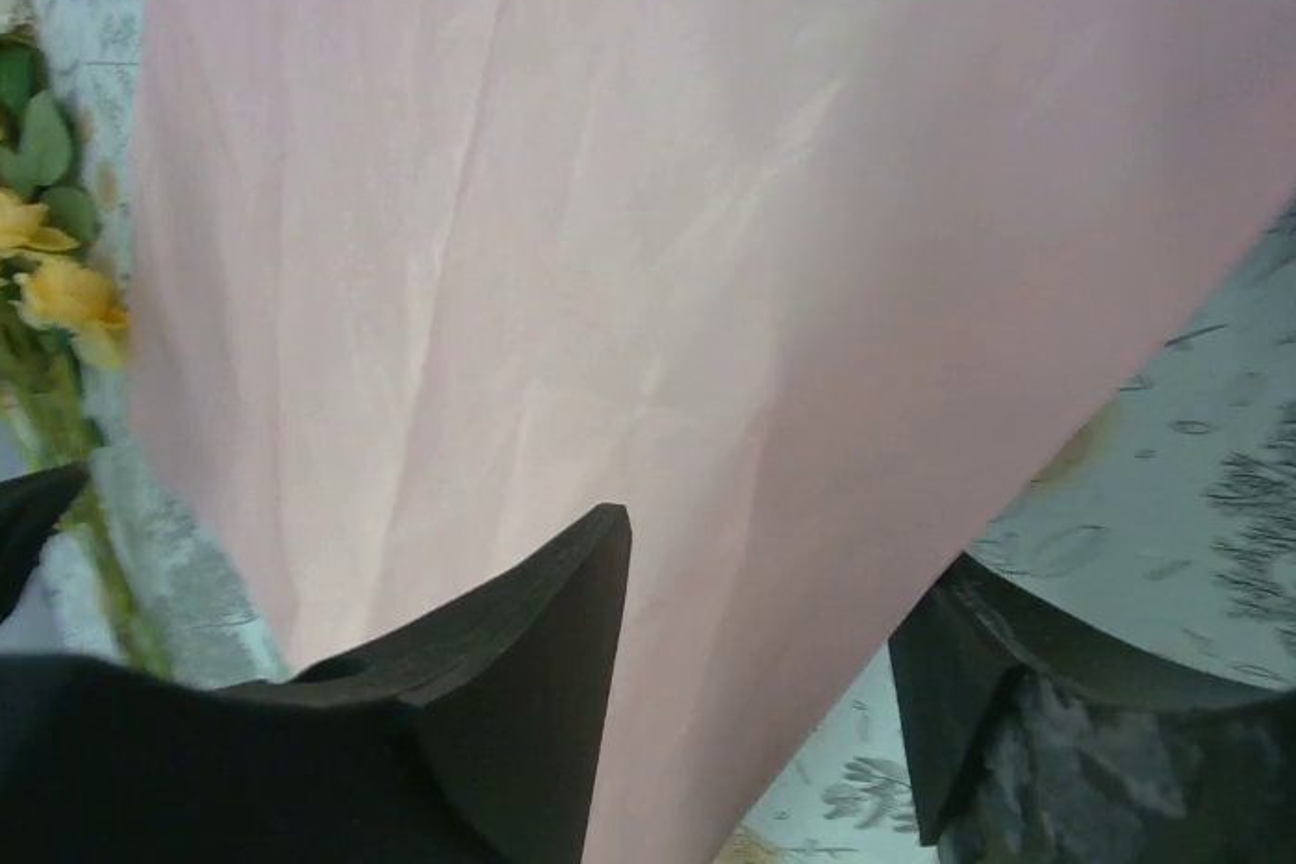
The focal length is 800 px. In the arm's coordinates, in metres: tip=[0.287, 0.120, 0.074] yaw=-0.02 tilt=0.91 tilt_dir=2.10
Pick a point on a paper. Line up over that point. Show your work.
Paper: pixel (718, 251)
Spot straight below the gripper: (901, 470)
Gap right in the picture ≈ -0.055 m
Gap up in the picture ≈ 0.057 m
Picture right, in the arm's axes = (cos(yaw), sin(yaw)) = (cos(-0.02), sin(-0.02)) = (1.000, -0.020)
Picture up, in the arm's axes = (-sin(yaw), cos(yaw)) = (0.020, 1.000)
Move = gap right · picture right + gap up · picture up = -0.055 · (1.000, -0.020) + 0.057 · (0.020, 1.000) = (-0.054, 0.058) m
Target = tip + move = (0.287, 0.120) + (-0.054, 0.058) = (0.233, 0.178) m
Distance to move = √((-0.054)² + 0.058²) = 0.079 m
Lined up before the move (within 0.02 m)? 0.079 ≥ 0.02, so no
